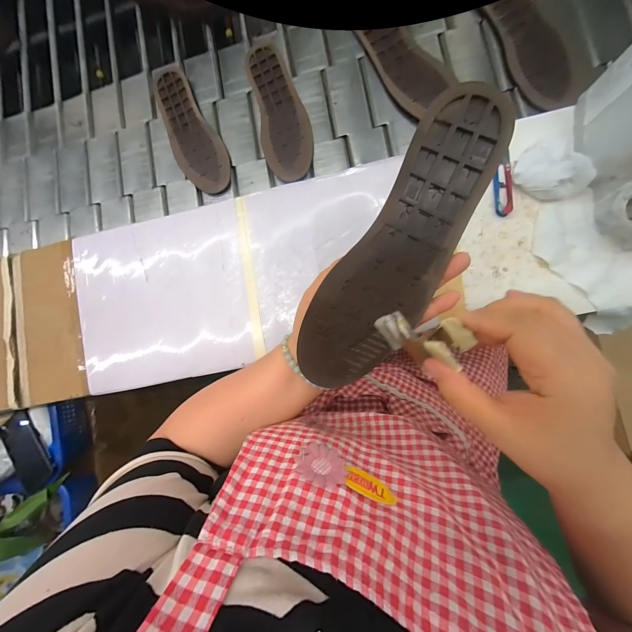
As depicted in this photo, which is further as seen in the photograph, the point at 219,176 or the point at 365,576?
the point at 219,176

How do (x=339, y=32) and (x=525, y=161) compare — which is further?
(x=339, y=32)

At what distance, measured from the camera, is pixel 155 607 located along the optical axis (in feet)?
0.446

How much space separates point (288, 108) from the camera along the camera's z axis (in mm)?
454

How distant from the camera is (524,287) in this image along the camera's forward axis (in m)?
0.335

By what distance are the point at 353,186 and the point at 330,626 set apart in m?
0.407

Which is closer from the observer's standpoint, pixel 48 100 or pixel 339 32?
pixel 339 32

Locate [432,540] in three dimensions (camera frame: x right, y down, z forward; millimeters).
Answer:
(78, 150, 184)

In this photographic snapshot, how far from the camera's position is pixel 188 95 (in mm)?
477

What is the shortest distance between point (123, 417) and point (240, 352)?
0.594m

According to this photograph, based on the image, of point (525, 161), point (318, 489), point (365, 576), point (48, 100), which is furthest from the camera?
point (48, 100)

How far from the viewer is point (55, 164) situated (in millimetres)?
520

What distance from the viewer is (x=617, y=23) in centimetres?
38.5

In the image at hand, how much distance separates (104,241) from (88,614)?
0.450 m

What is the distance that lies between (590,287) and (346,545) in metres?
0.383

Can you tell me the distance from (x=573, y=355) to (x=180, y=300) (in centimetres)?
43.1

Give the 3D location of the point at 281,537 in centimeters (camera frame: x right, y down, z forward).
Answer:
(-2.1, 13.3, 16.6)

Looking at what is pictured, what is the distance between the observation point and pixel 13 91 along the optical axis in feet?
1.768

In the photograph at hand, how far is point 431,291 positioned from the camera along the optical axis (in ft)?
0.735

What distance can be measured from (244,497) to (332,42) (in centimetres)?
64.2

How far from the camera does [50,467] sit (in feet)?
1.804

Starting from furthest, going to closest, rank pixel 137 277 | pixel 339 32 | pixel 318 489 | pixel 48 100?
pixel 48 100, pixel 339 32, pixel 137 277, pixel 318 489

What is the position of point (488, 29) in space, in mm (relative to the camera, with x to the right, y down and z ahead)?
(262, -436, 420)
